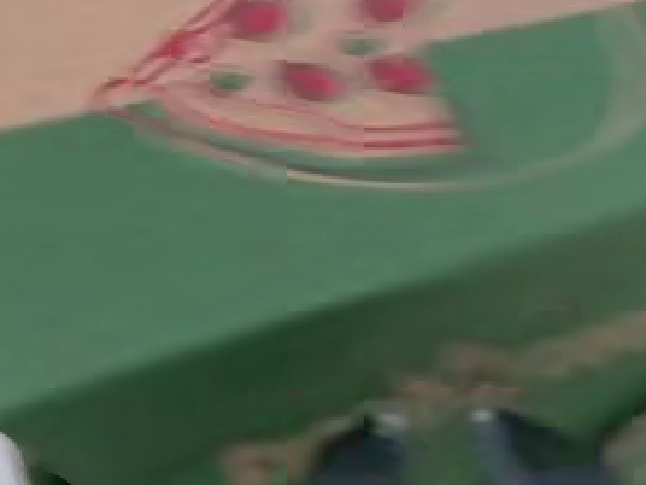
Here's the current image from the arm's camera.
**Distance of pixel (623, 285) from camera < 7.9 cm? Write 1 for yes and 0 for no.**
0

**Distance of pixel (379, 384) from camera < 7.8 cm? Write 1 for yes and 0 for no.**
0

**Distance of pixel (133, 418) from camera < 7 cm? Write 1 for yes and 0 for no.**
0

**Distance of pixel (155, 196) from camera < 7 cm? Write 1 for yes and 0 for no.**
0

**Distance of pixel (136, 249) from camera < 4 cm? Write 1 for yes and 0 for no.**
0

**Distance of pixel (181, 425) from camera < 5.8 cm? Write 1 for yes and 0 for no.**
0

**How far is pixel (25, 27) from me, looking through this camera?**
About 14 cm.

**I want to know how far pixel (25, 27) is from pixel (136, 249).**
About 5 cm.

